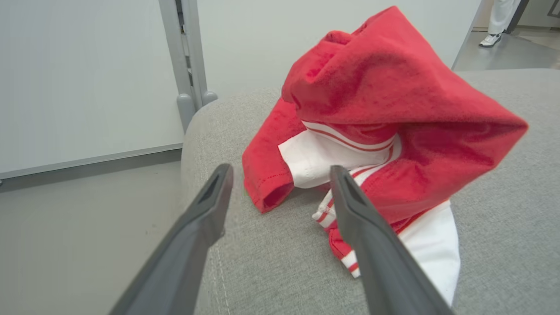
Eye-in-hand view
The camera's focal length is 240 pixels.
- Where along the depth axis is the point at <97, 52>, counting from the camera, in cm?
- 52.9 centimeters
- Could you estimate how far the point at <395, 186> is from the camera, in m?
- 0.160 meters
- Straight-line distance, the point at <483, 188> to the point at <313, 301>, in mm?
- 203 millimeters
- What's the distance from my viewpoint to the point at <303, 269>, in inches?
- 7.4 inches
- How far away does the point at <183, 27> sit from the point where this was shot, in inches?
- 22.4 inches
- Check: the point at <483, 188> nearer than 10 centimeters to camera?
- no
